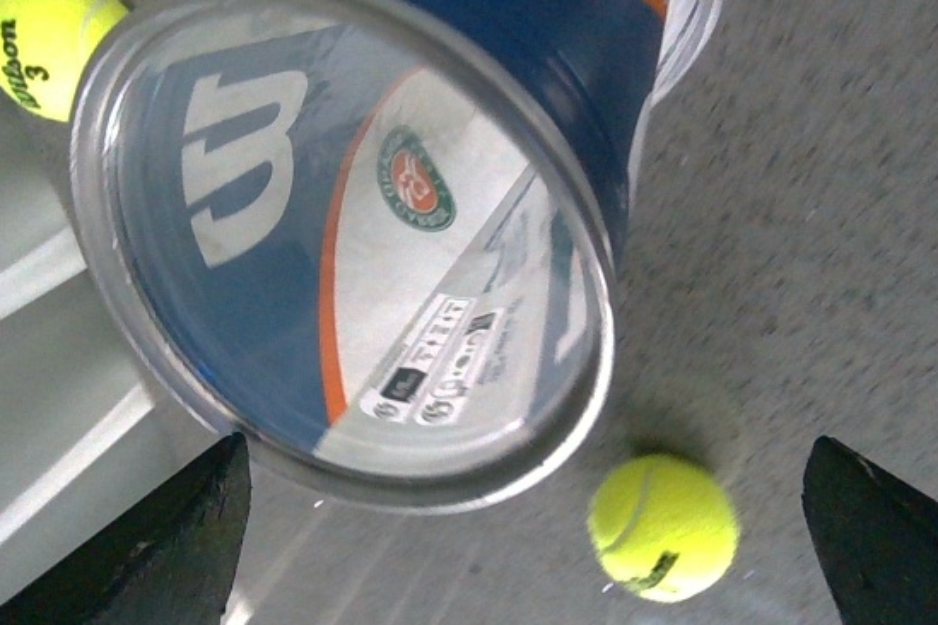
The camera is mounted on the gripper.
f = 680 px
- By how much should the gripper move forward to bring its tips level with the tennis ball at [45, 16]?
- Still 25.0 cm.
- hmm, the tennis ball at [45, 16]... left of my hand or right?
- left
